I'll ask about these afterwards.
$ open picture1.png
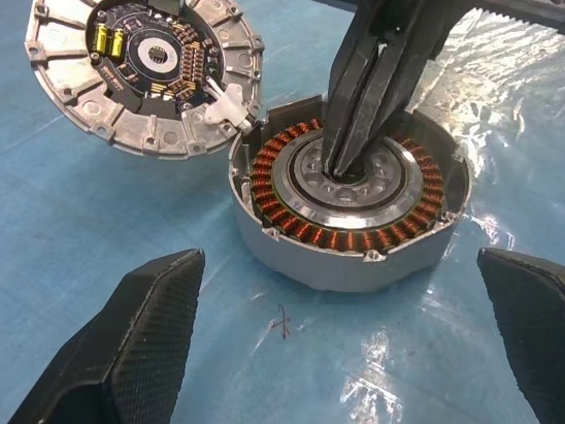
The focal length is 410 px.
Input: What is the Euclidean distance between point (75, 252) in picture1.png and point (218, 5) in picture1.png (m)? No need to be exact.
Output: 0.13 m
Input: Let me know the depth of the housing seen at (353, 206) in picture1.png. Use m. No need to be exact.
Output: 0.15 m
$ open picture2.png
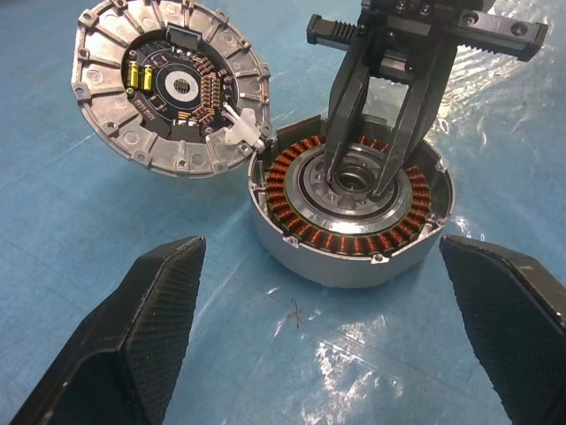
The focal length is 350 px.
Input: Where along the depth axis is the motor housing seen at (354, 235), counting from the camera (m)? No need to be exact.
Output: 0.15 m
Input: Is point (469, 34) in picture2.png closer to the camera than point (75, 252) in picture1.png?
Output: yes
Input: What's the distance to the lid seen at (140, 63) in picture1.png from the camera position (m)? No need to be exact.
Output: 0.17 m
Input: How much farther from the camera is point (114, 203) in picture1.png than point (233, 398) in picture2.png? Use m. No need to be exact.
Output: 0.06 m
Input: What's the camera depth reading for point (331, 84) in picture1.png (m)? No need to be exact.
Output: 0.16 m
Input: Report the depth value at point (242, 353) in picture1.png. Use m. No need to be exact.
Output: 0.14 m
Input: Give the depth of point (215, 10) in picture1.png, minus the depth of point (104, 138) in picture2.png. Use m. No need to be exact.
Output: 0.04 m
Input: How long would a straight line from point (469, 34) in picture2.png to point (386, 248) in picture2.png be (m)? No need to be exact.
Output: 0.10 m
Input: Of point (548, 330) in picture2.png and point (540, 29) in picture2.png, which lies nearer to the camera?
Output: point (548, 330) in picture2.png
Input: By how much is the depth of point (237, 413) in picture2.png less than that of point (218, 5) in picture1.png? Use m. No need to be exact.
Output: 0.06 m
